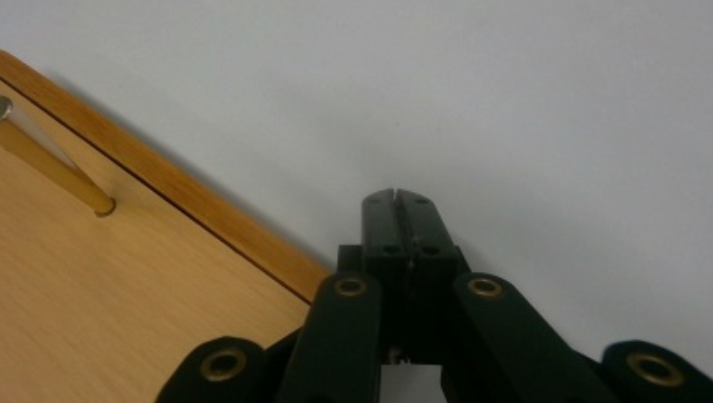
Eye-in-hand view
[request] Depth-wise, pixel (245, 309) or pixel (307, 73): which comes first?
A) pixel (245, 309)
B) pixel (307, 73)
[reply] A) pixel (245, 309)
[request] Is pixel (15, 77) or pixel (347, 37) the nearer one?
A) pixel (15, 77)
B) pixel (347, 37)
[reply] A) pixel (15, 77)
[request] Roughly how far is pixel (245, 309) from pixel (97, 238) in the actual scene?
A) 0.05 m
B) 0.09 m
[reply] A) 0.05 m
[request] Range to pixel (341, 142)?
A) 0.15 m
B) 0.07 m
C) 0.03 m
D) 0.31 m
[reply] A) 0.15 m
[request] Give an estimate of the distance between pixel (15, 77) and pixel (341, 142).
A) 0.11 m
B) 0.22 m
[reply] A) 0.11 m
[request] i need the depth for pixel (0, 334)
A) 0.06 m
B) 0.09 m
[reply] B) 0.09 m
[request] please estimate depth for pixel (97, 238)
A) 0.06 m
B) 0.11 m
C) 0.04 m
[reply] B) 0.11 m
